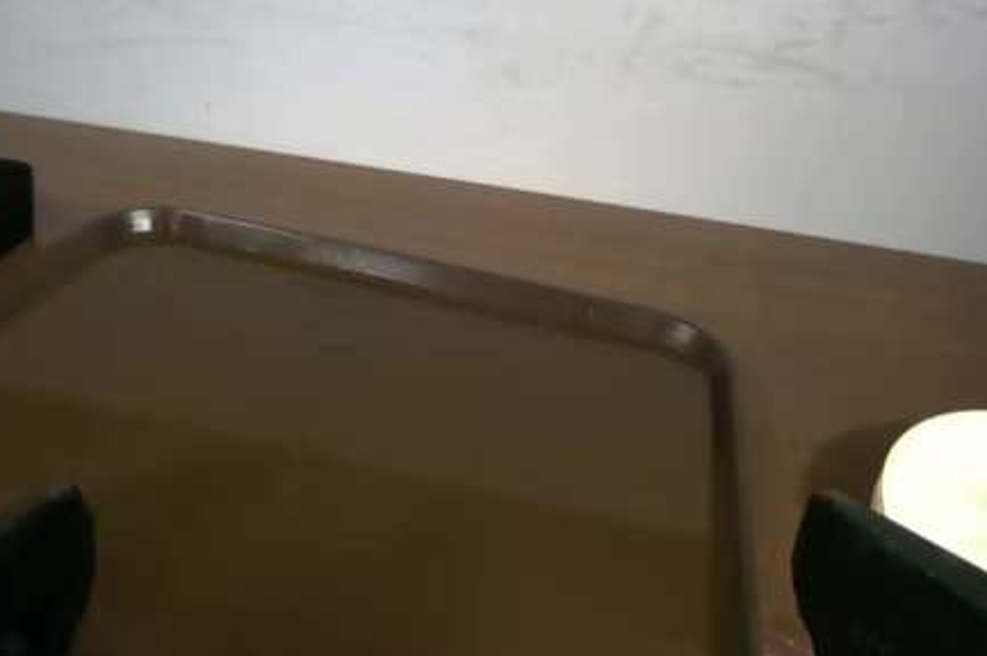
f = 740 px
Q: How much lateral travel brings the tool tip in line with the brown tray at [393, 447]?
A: left: 2.3 cm
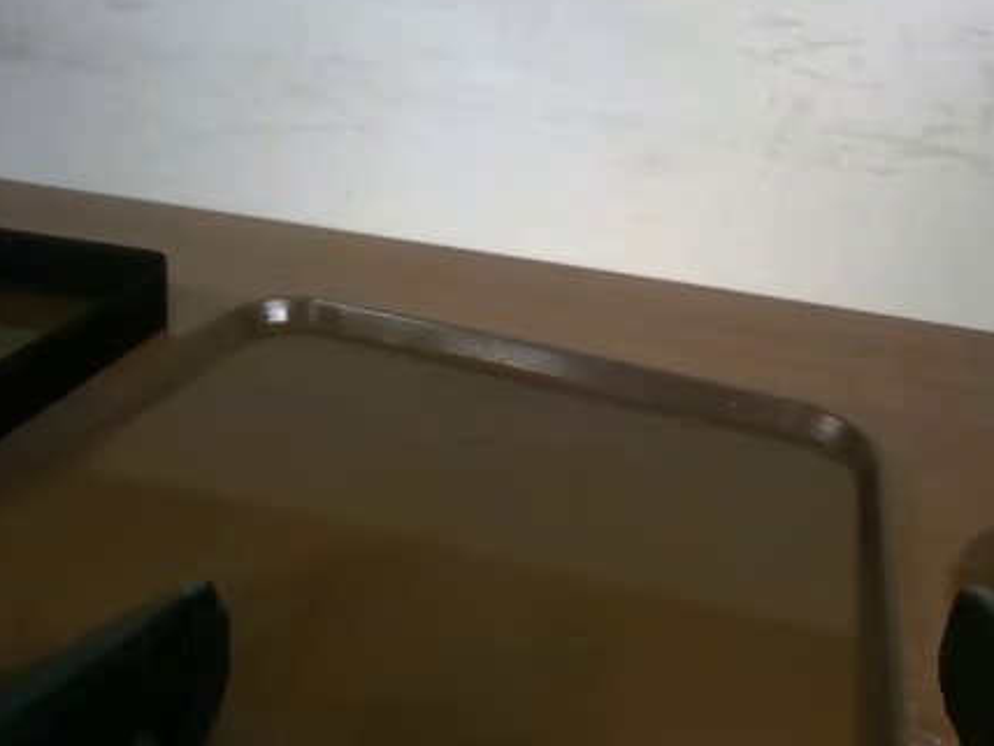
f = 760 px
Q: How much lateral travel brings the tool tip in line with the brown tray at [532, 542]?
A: left: 2.3 cm
